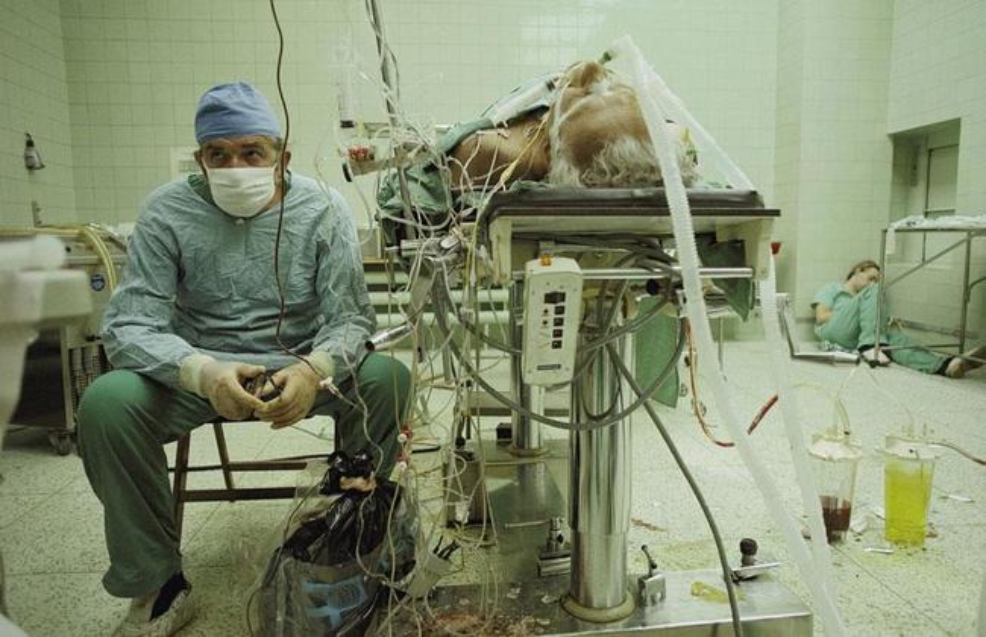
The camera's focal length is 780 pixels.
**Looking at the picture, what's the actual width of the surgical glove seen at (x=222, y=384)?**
0.3 feet wide.

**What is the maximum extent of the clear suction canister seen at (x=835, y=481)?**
I make the clear suction canister seen at (x=835, y=481) about 0.8 feet.

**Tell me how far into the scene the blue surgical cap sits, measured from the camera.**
Estimated at 5.7 feet.

